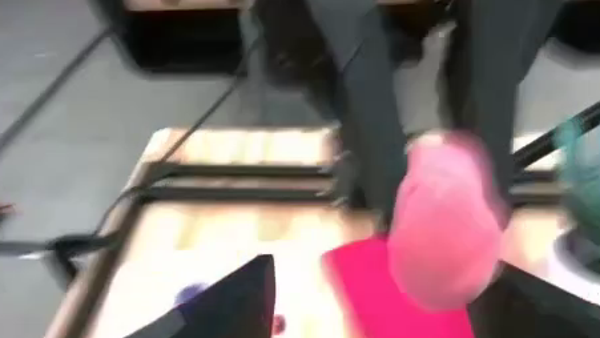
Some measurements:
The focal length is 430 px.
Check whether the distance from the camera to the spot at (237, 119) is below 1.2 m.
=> no
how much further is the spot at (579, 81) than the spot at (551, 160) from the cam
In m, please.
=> 1.67 m
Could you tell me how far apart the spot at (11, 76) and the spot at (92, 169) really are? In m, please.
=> 1.27 m
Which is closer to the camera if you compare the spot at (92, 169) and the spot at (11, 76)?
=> the spot at (92, 169)
